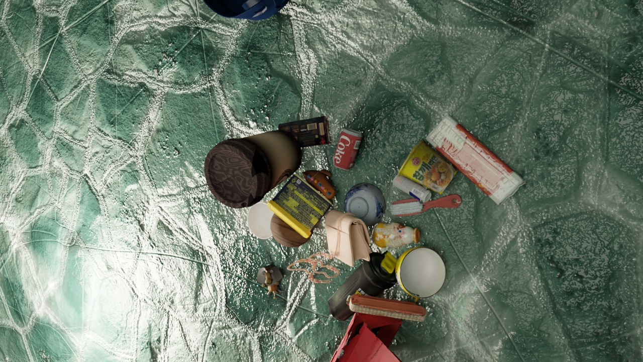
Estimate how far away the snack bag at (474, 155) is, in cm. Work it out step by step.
Edges: (436, 125), (513, 194)
Physical size ≈ 23.0 cm
Apparent size = √((513 - 436)² + (194 - 125)²) = 103 px
Focal length ≈ 460 px
Depth = focal length · physical size / apparent size = 460 · 23.0 / 103 = 102.7 cm
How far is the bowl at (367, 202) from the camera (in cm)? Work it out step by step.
Edges: (367, 183), (367, 226)
Physical size ≈ 10.9 cm
Apparent size = 226 - 183 = 43 px
Depth = focal length · physical size / apparent size = 460 · 10.9 / 43 = 116.6 cm
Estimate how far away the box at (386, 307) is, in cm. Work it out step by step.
Edges: (347, 301), (426, 313)
Physical size ≈ 19.1 cm
Apparent size = √((426 - 347)² + (313 - 301)²) = 80 px
Depth = focal length · physical size / apparent size = 460 · 19.1 / 80 = 109.8 cm
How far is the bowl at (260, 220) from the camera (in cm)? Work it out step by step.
Edges: (260, 202), (260, 239)
Physical size ≈ 10.5 cm
Apparent size = 239 - 202 = 37 px
Depth = focal length · physical size / apparent size = 460 · 10.5 / 37 = 130.5 cm
